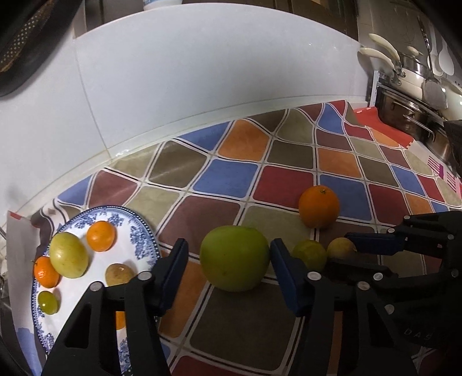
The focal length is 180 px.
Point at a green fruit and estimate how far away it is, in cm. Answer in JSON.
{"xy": [234, 253], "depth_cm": 10.3}
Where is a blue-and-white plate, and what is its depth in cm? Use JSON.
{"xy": [135, 248], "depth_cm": 15.0}
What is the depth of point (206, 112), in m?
0.255
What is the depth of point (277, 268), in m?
0.100
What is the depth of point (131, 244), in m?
0.155
